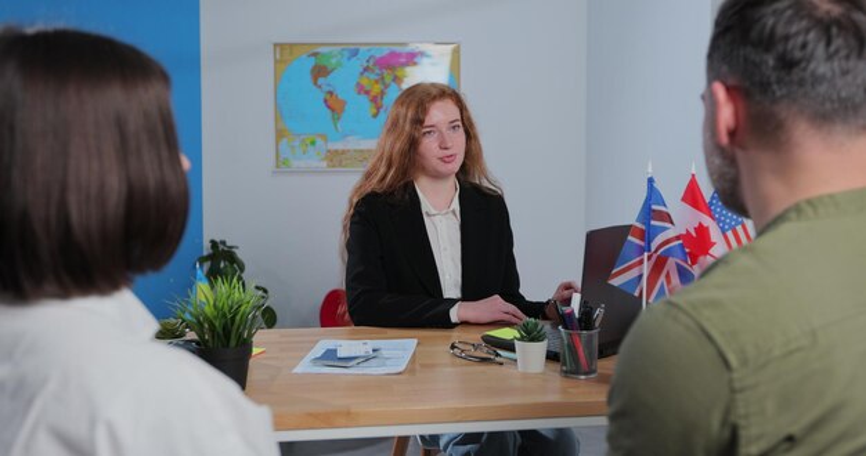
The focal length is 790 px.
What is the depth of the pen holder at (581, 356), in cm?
156.2
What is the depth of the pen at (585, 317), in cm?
158.1
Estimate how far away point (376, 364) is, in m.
1.717
